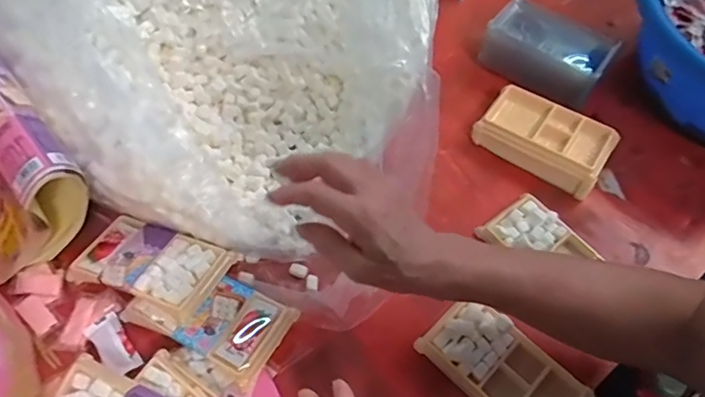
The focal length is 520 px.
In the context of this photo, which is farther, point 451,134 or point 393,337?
point 451,134

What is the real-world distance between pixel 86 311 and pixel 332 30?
0.37 meters

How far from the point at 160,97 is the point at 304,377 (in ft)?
0.96

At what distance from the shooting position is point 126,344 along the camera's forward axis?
45.8cm

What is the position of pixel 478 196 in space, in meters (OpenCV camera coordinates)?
(0.137, -0.002, 0.556)

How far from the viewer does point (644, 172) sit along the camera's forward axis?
581 mm

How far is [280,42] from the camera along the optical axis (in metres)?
0.57

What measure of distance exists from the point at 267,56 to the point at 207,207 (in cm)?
20.0

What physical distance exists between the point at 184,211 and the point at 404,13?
0.31 meters

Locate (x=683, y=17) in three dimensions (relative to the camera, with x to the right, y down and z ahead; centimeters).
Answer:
(42.4, -23.1, 65.7)

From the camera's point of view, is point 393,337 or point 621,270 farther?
point 393,337

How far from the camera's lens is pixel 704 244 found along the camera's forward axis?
1.747 ft

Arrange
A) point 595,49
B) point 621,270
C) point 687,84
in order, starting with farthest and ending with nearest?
point 595,49 > point 687,84 > point 621,270

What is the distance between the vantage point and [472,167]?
0.58 m

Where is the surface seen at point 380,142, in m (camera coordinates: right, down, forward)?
(0.029, -0.057, 0.530)

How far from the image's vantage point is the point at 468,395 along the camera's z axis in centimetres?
44.2

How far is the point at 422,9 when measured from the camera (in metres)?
0.55

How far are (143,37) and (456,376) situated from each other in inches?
17.32

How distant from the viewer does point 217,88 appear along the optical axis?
0.56 meters

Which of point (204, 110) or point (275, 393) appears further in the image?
point (204, 110)

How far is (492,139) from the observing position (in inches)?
22.81

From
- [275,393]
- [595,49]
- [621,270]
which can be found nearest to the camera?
[621,270]

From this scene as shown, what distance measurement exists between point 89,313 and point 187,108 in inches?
8.70
